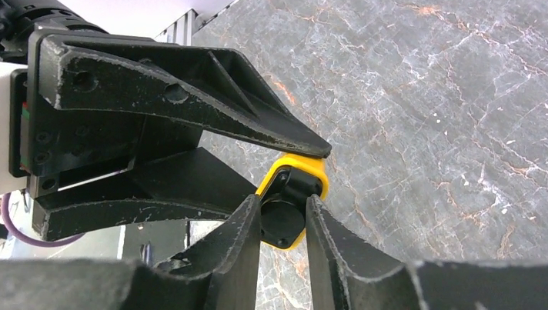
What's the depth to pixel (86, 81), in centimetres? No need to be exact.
It's 12 centimetres away.

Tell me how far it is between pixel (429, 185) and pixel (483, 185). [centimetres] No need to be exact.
Around 4 centimetres.

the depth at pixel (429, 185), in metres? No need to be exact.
0.26 metres from the camera.

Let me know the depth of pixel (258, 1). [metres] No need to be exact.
Maybe 0.54 metres.

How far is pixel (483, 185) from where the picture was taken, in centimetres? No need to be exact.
It's about 24 centimetres away.

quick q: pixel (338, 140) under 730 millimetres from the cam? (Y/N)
Y

